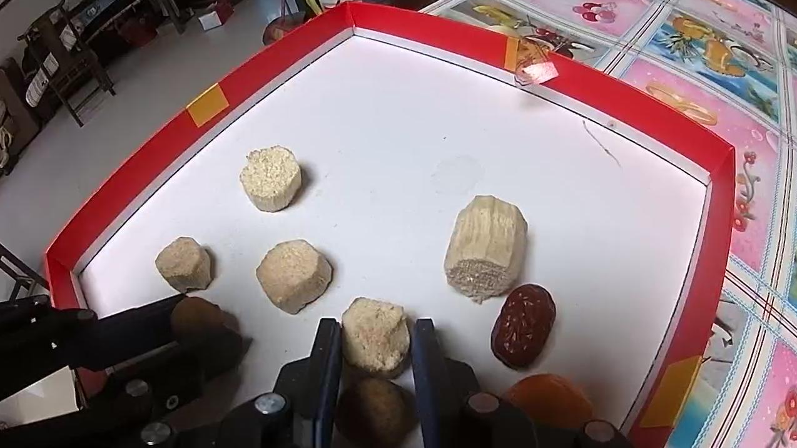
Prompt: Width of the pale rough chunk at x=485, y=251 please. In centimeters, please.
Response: 2.5 cm

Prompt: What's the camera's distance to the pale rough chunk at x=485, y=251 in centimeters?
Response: 11.6 cm

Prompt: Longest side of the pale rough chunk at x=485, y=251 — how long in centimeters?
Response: 3.5 cm

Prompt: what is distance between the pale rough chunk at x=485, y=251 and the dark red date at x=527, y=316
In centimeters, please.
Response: 2.5 cm

